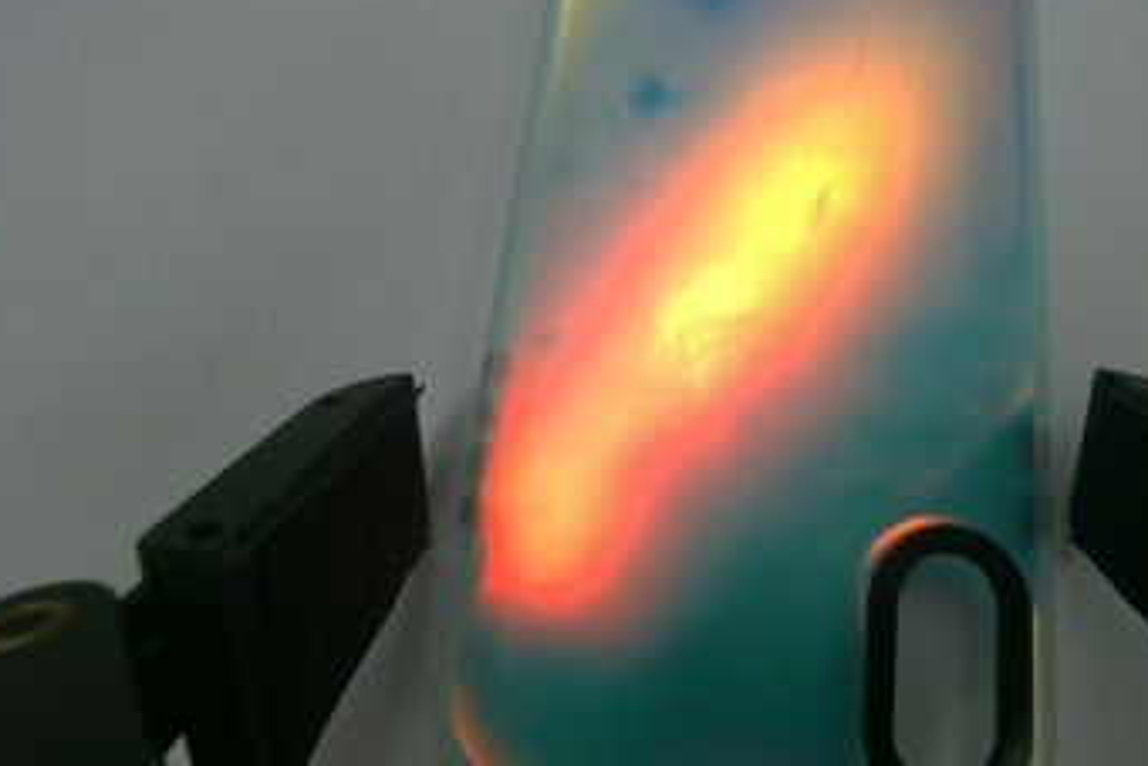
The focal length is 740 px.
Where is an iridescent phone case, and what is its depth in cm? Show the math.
Pixel: (761, 379)
Edge pixels: (491, 361), (1038, 361)
Span in the image = 1038 - 491 = 547 px
Real span ~ 8.0 cm
Distance from the camera = focal length * real span / span in the image = 740 * 8.0 / 547 = 10.8 cm
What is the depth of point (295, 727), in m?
0.066
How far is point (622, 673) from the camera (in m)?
0.086
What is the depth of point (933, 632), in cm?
9.7
